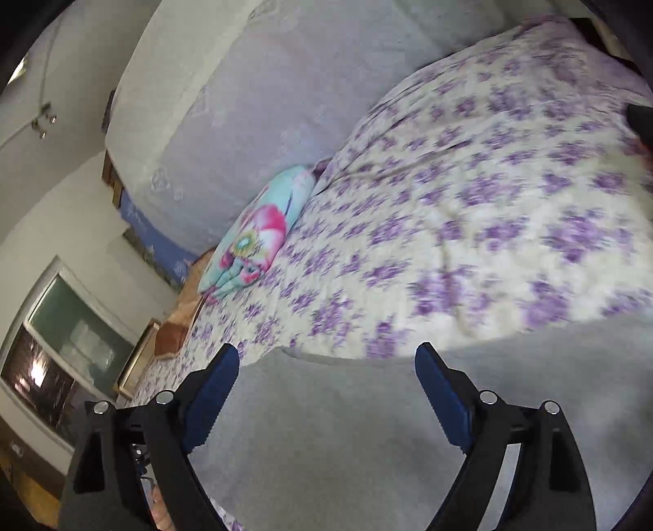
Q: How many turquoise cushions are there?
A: There is one turquoise cushion.
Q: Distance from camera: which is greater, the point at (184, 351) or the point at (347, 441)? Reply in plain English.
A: My answer is the point at (184, 351).
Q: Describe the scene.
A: A tilted view of a bedroom shows a bed with white bedding covered in purple flowers and a plain grey cloth in front. A small turquoise and pink patterned cushion lies on the bed, near a large pale cover. At the left are a white wall and a white-framed window or glass door, and two dark gripper jaws reach in from the bottom.
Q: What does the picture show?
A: It shows a gripper's view of a bed with purple floral bedding, a grey cloth and a colourful cushion.
